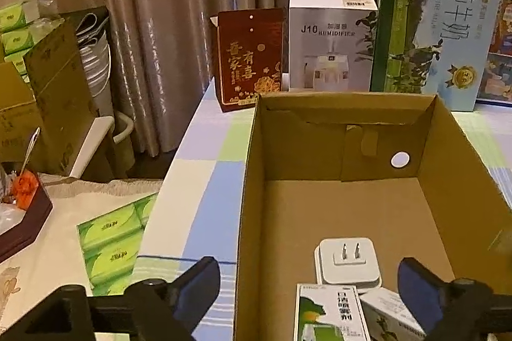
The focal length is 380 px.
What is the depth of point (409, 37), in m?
0.554
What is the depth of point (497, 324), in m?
0.082
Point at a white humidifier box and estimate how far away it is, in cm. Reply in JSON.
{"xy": [332, 41], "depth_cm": 55.7}
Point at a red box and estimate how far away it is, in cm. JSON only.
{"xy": [248, 58], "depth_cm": 57.7}
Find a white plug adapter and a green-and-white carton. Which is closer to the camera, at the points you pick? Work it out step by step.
White plug adapter: at (347, 261), depth ~ 36.0 cm
Green-and-white carton: at (330, 327), depth ~ 26.7 cm
Compare the depths: 26.7 < 36.0
Closer: green-and-white carton
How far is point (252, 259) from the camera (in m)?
0.316
